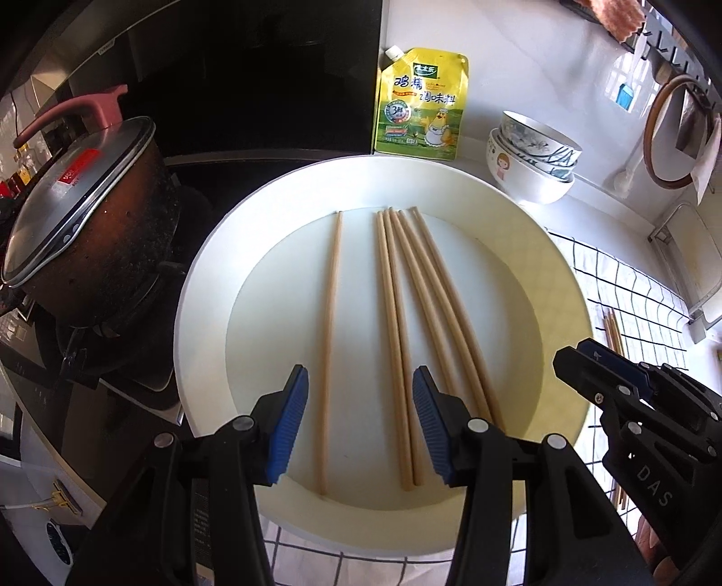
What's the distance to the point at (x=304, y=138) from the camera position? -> It's roughly 0.331 m from the lens.
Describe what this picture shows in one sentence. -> A black gripper with blue finger pads is held over a large round white basin with several wooden chopsticks in it, with a lidded pot, a yellow pouch and some bowls nearby.
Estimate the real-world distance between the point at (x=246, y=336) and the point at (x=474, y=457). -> approx 0.175 m
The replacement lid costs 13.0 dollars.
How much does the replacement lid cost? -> The replacement lid costs 13.0 dollars.
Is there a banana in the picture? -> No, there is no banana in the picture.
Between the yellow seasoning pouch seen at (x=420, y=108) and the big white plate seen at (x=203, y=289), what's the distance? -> They're about 0.360 m apart.
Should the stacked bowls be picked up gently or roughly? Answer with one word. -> Gently
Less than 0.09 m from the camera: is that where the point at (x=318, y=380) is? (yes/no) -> no
